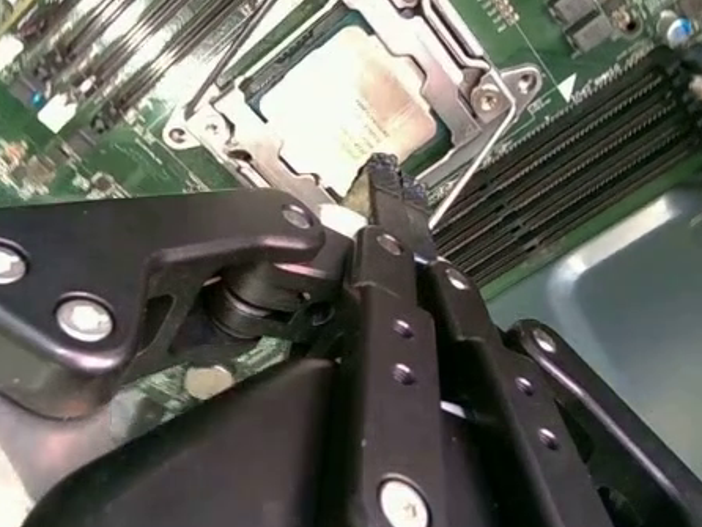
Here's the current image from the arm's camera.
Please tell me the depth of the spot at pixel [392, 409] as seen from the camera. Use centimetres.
~7.5 centimetres.

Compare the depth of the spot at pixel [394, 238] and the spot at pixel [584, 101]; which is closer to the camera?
The spot at pixel [394, 238].

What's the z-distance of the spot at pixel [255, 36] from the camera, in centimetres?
~17.7 centimetres.

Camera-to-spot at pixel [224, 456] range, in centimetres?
~6.7 centimetres.

